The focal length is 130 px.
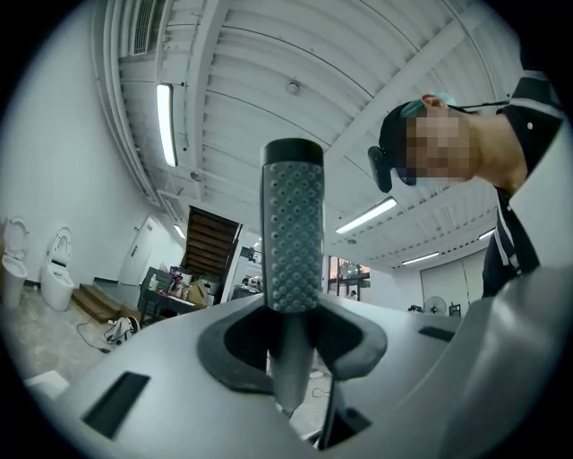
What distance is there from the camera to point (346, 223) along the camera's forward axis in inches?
84.96

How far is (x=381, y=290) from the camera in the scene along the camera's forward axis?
487.0cm

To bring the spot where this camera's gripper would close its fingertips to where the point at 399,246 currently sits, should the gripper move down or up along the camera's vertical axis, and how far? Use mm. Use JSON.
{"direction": "down", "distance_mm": 461}

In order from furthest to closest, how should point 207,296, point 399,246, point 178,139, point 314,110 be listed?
point 399,246
point 207,296
point 178,139
point 314,110

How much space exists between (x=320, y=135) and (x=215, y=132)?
4.334ft

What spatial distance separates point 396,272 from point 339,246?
366.9 centimetres

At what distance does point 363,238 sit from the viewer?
2.970 metres

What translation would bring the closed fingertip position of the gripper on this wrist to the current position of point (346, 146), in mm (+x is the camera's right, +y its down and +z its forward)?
(626, -917, 1108)

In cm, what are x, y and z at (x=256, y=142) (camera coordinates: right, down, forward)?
(-37.8, -108.0, 150.8)

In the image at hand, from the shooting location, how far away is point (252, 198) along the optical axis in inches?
96.94

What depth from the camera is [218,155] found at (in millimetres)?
1715

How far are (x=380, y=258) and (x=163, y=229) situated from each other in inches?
292.35

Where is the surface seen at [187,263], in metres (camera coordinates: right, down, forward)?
(-3.029, 1.058, 3.515)

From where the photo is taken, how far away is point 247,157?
1.713 m

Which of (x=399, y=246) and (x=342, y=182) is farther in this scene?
(x=399, y=246)

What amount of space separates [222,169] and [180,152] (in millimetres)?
781

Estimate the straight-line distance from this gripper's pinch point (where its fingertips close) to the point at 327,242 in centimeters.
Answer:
359.1

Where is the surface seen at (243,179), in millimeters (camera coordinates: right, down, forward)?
(-701, -806, 2090)

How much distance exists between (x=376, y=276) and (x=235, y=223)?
20.642 feet

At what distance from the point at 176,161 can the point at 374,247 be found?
15.402 feet

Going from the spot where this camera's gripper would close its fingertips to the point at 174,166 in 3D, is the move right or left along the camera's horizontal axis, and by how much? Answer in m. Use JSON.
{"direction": "left", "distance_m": 1.614}

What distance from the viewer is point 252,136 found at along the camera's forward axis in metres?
1.438

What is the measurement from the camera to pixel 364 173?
1.605m

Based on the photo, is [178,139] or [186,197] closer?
[178,139]

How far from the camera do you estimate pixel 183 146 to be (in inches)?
61.39

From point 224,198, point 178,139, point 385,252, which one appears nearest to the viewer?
point 178,139

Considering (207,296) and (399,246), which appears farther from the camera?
(399,246)
